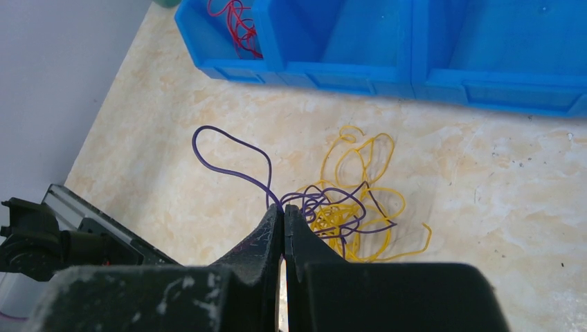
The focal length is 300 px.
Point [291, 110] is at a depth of 385 millimeters.
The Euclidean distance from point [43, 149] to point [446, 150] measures 775 millimeters.
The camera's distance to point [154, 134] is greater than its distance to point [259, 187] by 155 millimeters.
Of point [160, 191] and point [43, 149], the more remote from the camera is point [43, 149].
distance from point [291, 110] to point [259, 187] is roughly 106 millimeters
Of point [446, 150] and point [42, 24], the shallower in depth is point [446, 150].
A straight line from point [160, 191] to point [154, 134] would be 118 millimeters long.
